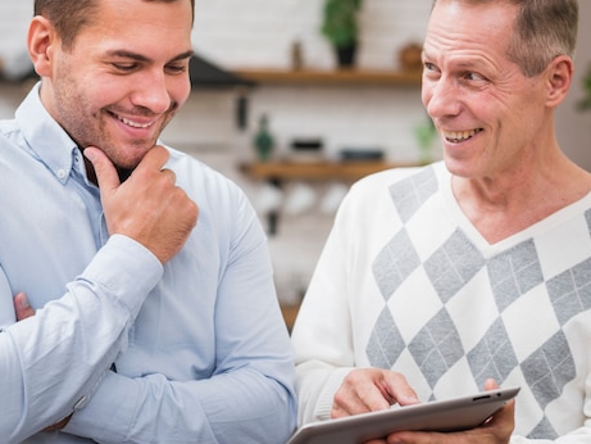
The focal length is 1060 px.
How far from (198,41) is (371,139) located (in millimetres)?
1011

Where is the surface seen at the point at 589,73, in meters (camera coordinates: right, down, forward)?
(1.36, -0.69, 4.91)

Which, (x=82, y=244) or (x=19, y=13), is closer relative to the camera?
(x=82, y=244)

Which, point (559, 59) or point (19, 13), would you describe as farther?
point (19, 13)

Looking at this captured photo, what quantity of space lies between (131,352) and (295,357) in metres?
0.43

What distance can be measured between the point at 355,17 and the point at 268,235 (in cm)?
120

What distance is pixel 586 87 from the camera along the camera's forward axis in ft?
15.5

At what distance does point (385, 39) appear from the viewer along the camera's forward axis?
549cm

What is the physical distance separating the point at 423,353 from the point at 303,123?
361 centimetres

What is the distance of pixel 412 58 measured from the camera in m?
5.32

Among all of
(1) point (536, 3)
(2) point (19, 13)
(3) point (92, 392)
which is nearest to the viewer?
(3) point (92, 392)

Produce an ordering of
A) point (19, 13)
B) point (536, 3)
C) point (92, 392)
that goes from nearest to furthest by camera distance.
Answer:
point (92, 392)
point (536, 3)
point (19, 13)

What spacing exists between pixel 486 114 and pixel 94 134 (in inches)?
26.4

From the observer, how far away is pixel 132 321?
150 centimetres

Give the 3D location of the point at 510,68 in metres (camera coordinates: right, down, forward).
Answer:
(0.37, -0.26, 1.82)

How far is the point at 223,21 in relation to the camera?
5250 millimetres

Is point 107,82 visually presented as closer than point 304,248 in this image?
Yes

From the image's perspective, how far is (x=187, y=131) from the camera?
5230mm

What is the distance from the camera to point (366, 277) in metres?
1.98

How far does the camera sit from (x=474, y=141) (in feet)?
6.03

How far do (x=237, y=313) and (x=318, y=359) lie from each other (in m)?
0.27

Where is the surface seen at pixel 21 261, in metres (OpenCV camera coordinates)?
(-0.40, 0.06, 1.54)

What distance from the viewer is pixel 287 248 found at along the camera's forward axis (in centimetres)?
534
